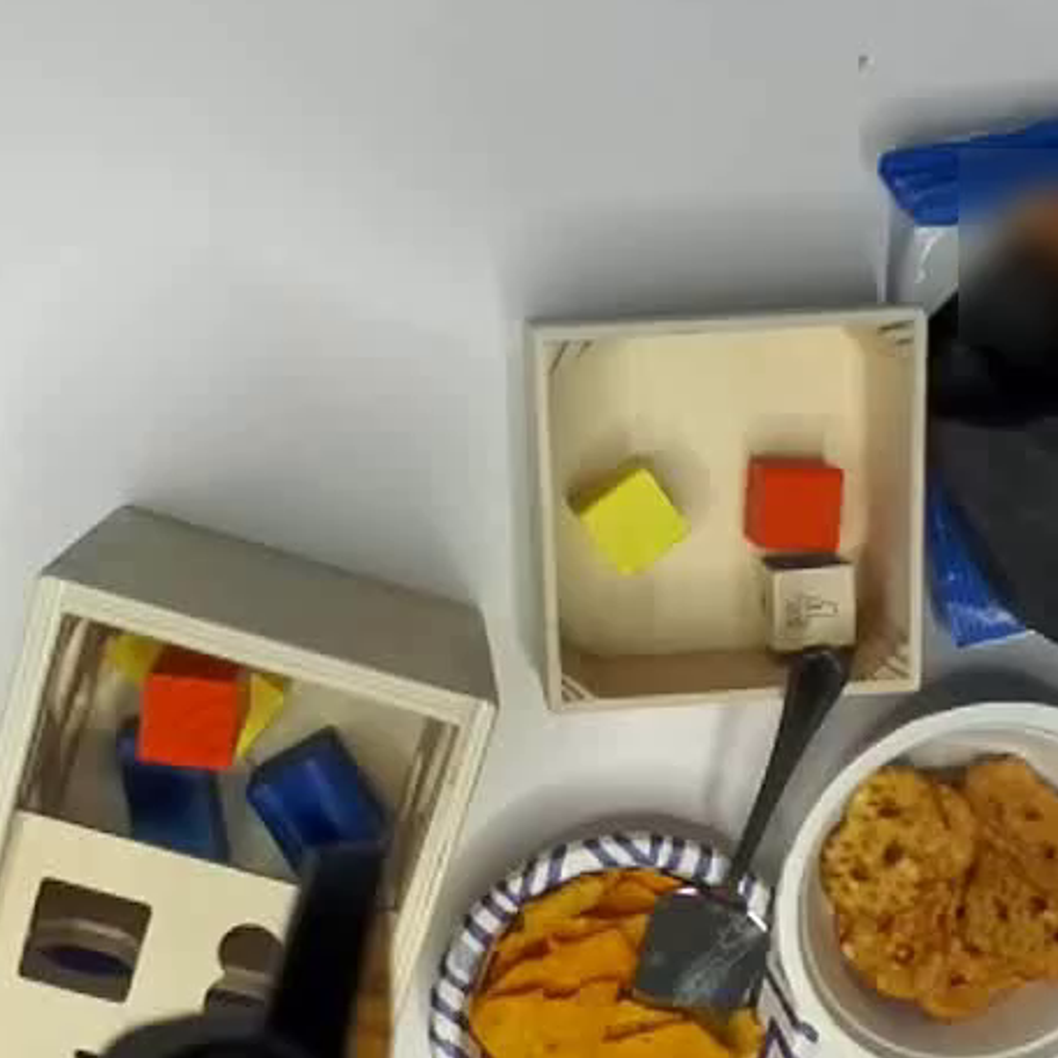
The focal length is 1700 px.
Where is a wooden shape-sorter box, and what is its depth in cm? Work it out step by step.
Position in the image: (685, 400)
Edges: (725, 319), (742, 696)
Span in pixels = √((742 - 725)² + (696 - 319)²) = 377 px
Actual span ≈ 13.8 cm
Depth = focal length × actual span / span in pixels = 1700 × 13.8 / 377 = 62.2 cm
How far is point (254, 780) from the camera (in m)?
0.618
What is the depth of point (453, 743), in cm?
53.1
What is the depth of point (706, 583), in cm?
64.1
